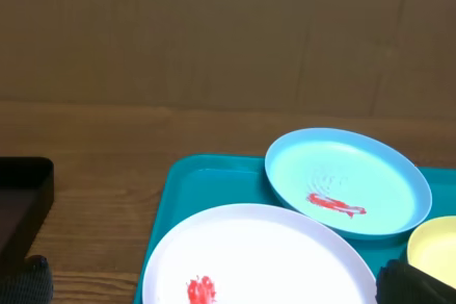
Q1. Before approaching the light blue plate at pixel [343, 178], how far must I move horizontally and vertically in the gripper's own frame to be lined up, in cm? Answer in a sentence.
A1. It's 15.7 cm right and 13.8 cm down in the gripper's frame.

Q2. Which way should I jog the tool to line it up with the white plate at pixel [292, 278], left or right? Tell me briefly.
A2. Right for the white plate at pixel [292, 278].

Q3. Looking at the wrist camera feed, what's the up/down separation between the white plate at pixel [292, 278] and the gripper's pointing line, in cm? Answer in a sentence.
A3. That's 15.1 cm down, gripper frame.

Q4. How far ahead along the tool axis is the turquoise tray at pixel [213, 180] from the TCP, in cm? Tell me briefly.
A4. Approx. 29.1 cm.

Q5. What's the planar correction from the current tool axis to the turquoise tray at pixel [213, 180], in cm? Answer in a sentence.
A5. To center the turquoise tray at pixel [213, 180] on the tool axis, the gripper moves 0.4 cm left and 14.0 cm down.

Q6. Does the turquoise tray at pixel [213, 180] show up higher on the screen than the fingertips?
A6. Yes.

